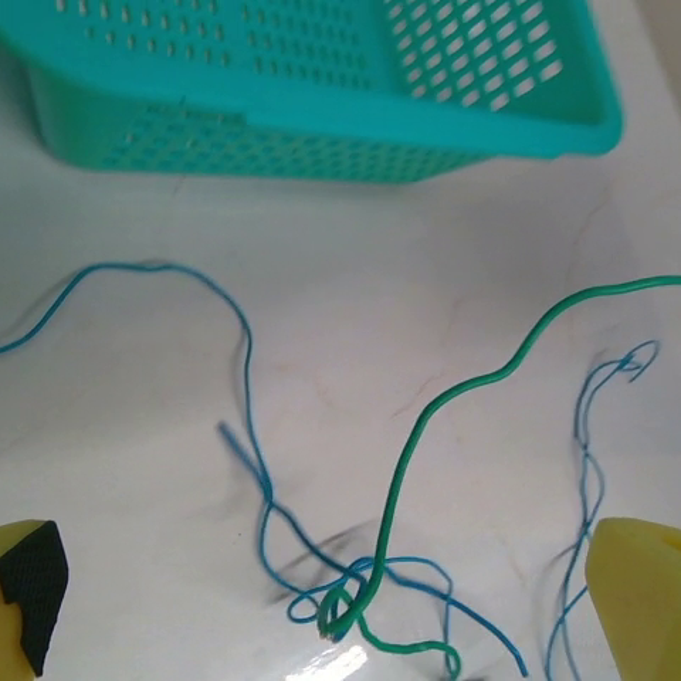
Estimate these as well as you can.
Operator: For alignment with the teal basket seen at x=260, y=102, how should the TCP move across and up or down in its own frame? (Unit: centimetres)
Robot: Left by 1.6 cm; up by 6.5 cm
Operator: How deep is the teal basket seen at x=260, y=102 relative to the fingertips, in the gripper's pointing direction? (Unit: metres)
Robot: 0.086 m
